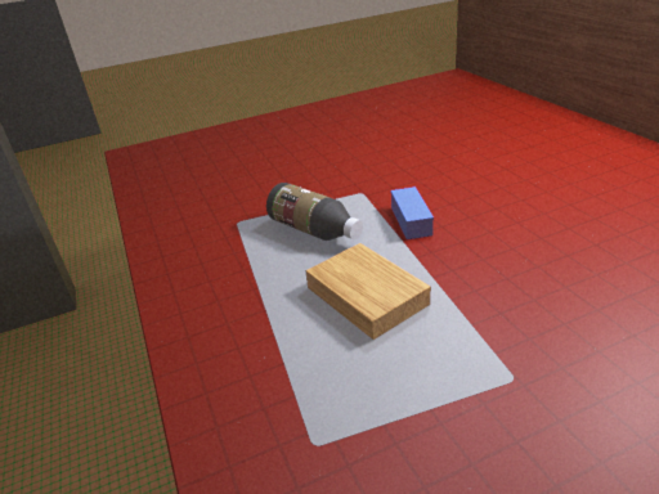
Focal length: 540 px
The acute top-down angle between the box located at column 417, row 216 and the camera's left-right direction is 82°.
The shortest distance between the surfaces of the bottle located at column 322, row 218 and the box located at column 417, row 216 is 6 centimeters.
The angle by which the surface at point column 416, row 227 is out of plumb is 1°.
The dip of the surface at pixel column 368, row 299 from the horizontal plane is 0°.
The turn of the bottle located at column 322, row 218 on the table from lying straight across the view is 41°.
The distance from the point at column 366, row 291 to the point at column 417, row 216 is 19 centimeters.
